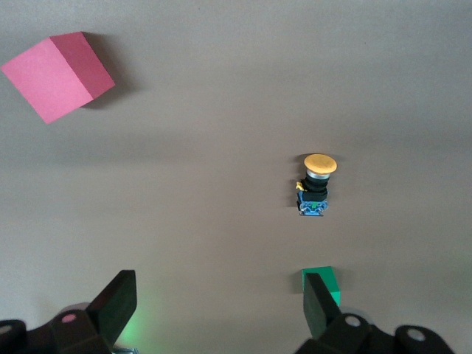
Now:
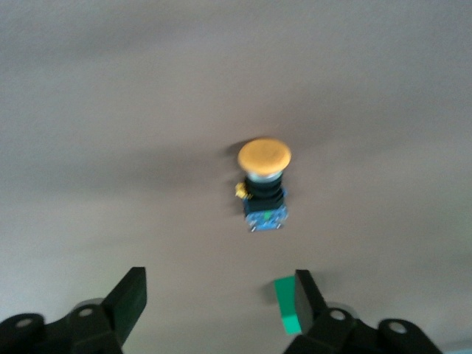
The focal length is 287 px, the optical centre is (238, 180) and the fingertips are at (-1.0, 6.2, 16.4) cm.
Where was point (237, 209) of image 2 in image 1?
[291, 202]
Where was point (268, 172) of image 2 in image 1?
[322, 172]
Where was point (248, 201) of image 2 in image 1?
[303, 193]
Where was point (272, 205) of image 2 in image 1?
[319, 197]
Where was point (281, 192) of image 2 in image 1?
[326, 190]
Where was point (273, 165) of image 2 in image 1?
[327, 168]
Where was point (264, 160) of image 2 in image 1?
[320, 165]
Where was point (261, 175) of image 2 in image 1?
[317, 174]
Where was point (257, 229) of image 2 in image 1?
[305, 214]
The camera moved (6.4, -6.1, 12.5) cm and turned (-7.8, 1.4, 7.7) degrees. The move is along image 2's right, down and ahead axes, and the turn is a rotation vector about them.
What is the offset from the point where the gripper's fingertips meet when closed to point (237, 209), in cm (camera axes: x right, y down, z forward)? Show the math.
Same point in image 1: (291, 202)
Lens distortion: small
Without the rotation = (291, 202) rotated by (7.8, -1.4, -7.7) degrees = (284, 156)
Shift in y = 156 - 209 = -53 px
Pixels from centre = 156 - 180 = -24 px
Depth = (focal length × move down - pixels from centre × move ahead) / shift = (287 × (-6.1) - (-24) × 12.5) / (-53) = (-1750.7 - (-300)) / (-53) = -1450.7 / (-53) = 27.4 cm
Right of the camera = (x - centre x) × depth / focal length = (237 - 238) × 27.4 / 287 = -0.1 cm
Down from the camera = (y - centre y) × depth / focal length = (209 - 180) × 27.4 / 287 = 2.8 cm
From the fingertips = (right, down, depth) - fingertips = (-0.1, 2.8, 27.4) - (-1.0, 6.2, 16.4) = (0.9, -3.4, 11.0) cm
Would the fingertips close on that exact spot? no
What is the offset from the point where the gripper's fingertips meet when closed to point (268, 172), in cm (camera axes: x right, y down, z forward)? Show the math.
Same point in image 1: (322, 172)
Lens distortion: small
Without the rotation = (322, 172) rotated by (7.8, -1.4, -7.7) degrees = (311, 122)
Shift in y = 122 - 172 = -50 px
Pixels from centre = 122 - 180 = -58 px
Depth = (focal length × move down - pixels from centre × move ahead) / shift = (287 × (-6.1) - (-58) × 12.5) / (-50) = (-1750.7 - (-725)) / (-50) = -1025.7 / (-50) = 20.5 cm
Right of the camera = (x - centre x) × depth / focal length = (268 - 238) × 20.5 / 287 = 2.1 cm
Down from the camera = (y - centre y) × depth / focal length = (172 - 180) × 20.5 / 287 = -0.6 cm
From the fingertips = (right, down, depth) - fingertips = (2.1, -0.6, 20.5) - (-1.0, 6.2, 16.4) = (3.1, -6.8, 4.1) cm
Would the fingertips close on that exact spot? no
